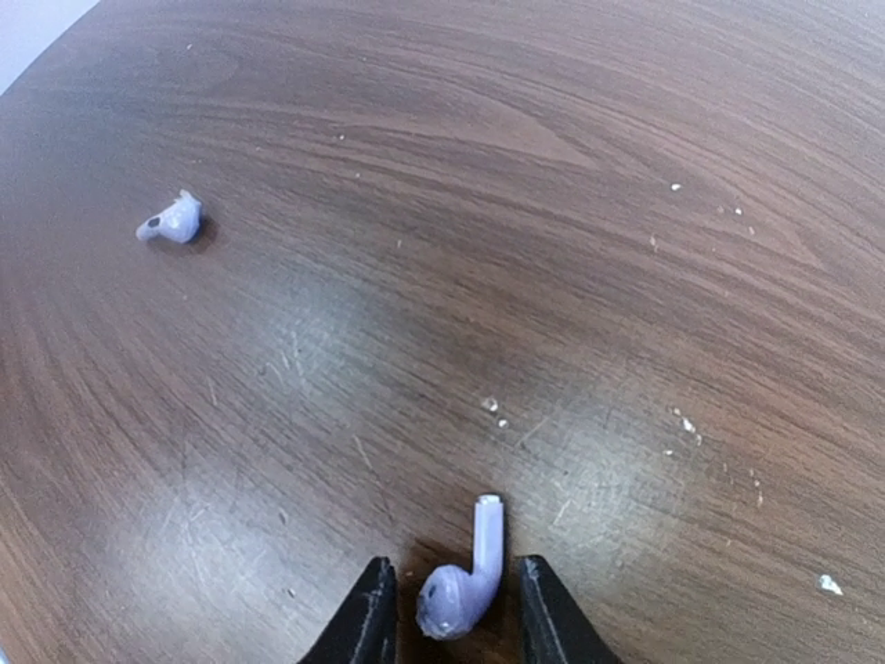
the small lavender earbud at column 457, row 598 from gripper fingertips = 6 millimeters
